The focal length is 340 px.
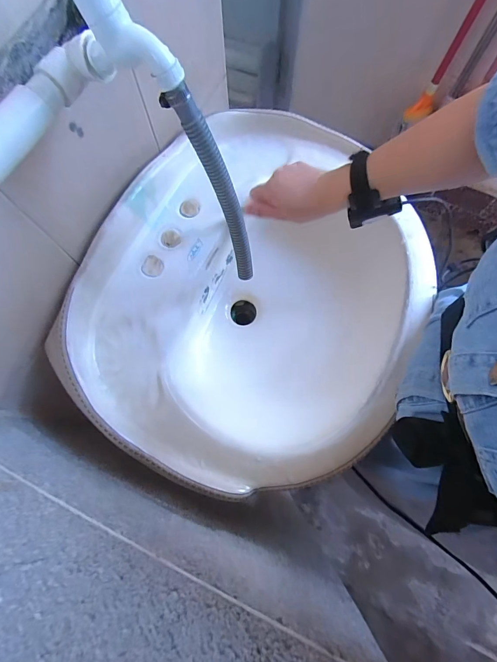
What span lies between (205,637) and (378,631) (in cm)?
119.9

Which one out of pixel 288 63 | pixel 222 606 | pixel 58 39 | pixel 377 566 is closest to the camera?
pixel 222 606

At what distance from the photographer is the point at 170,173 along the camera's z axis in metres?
0.47

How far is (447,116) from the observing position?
13.43 inches

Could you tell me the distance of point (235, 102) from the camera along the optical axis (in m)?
1.36

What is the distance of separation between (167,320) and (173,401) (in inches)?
4.26

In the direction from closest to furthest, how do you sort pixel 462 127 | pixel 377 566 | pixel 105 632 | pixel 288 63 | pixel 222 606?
1. pixel 105 632
2. pixel 222 606
3. pixel 462 127
4. pixel 377 566
5. pixel 288 63

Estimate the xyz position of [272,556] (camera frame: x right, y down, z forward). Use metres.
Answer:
(0.029, 0.275, 0.403)

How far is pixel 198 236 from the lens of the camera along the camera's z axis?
1.566 ft

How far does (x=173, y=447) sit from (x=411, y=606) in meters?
1.13

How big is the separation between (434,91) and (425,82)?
38.2 cm

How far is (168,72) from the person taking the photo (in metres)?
0.25

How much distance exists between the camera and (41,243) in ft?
1.22

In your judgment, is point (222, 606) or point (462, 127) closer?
point (222, 606)

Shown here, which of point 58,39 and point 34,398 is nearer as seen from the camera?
point 58,39

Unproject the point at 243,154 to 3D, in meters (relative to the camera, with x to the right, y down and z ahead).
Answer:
(-0.007, -0.275, 0.533)

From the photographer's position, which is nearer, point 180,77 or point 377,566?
point 180,77

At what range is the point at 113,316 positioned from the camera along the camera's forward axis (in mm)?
444

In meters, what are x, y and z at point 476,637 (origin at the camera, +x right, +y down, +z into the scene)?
(0.705, 0.953, 1.012)

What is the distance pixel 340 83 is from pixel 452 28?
14.78 inches

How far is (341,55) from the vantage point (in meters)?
1.24

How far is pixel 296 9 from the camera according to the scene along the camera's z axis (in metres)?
1.06

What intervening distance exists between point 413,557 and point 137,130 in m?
1.34
